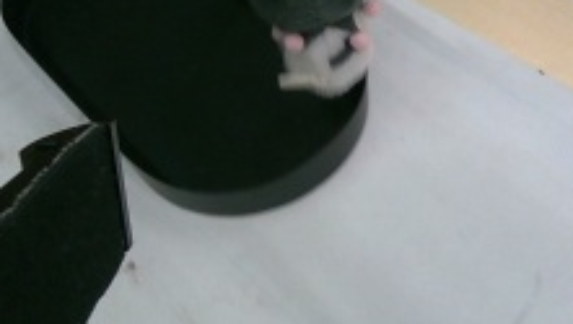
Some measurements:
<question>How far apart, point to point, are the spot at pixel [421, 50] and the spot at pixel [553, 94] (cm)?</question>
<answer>8.5 centimetres</answer>
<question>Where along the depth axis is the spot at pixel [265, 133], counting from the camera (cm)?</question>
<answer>33.8 centimetres</answer>
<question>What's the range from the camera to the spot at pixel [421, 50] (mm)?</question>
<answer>354 millimetres</answer>
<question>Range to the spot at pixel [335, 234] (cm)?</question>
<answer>30.1 centimetres</answer>
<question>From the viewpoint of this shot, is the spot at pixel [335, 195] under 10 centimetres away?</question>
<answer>No</answer>
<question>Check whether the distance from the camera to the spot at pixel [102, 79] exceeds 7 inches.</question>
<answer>Yes</answer>
